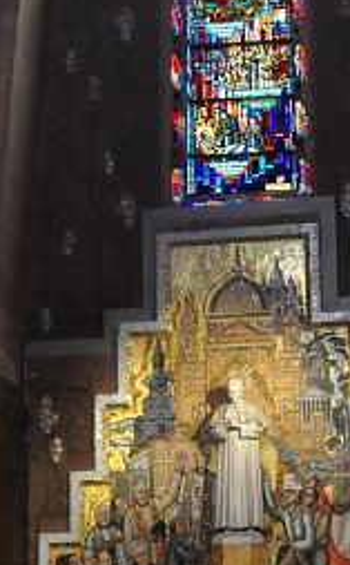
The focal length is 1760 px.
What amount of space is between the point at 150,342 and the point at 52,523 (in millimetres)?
1987

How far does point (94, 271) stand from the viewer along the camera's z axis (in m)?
17.6

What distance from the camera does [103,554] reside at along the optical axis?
54.9 feet

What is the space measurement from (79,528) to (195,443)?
1.38 m

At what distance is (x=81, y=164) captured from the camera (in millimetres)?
17785

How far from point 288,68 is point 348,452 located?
4027 millimetres

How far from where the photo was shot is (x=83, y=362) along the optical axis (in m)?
17.3

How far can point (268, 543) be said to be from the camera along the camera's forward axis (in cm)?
1645

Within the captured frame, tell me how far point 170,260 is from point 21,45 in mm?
2545

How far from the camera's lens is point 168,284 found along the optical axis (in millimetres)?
17363

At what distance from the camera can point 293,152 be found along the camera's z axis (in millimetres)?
17630

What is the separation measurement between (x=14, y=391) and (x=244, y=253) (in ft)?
8.53

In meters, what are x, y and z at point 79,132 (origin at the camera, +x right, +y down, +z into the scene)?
(-0.97, -1.51, 17.83)

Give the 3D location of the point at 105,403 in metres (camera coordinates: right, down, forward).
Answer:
(-0.67, 1.18, 17.20)

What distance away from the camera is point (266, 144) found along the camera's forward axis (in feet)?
58.1

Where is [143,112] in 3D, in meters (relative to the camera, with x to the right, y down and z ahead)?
(-0.31, -1.71, 17.84)

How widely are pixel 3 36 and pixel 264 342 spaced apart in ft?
12.5

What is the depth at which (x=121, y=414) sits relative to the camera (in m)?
17.1
